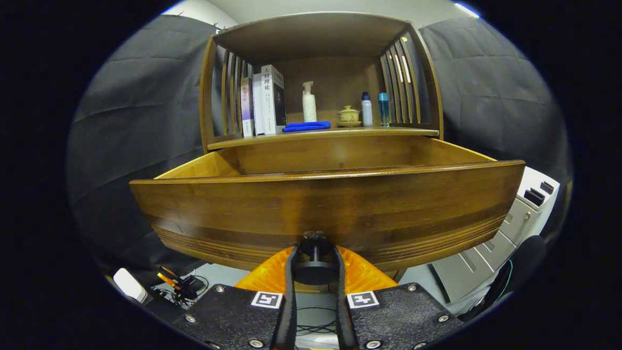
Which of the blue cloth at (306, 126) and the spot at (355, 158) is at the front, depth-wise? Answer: the spot at (355, 158)
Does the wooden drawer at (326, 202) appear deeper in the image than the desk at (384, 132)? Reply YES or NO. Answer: NO
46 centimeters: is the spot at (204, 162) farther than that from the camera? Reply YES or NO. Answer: NO
